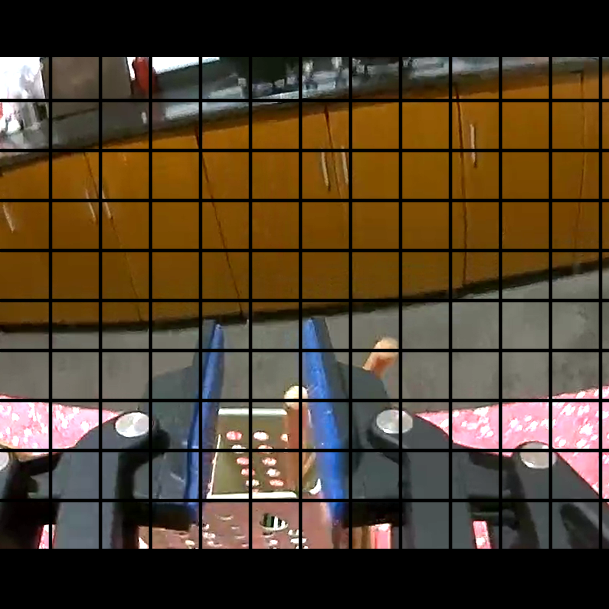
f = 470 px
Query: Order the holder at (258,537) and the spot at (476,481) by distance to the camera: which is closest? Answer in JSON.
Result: {"result": "spot at (476,481)"}
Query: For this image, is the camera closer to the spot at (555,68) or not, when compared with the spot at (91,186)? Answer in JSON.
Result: {"result": true}
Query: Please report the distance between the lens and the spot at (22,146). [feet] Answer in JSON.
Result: {"result_ft": 4.6}
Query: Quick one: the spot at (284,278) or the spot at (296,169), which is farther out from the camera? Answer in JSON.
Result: {"result": "spot at (284,278)"}
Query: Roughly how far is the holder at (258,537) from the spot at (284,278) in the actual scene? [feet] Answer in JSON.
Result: {"result_ft": 4.3}
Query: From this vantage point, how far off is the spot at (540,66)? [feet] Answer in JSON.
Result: {"result_ft": 3.7}
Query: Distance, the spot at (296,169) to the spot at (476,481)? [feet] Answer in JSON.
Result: {"result_ft": 4.4}
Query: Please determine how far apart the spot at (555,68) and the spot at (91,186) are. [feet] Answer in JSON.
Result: {"result_ft": 4.9}
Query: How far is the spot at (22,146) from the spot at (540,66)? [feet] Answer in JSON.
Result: {"result_ft": 5.7}
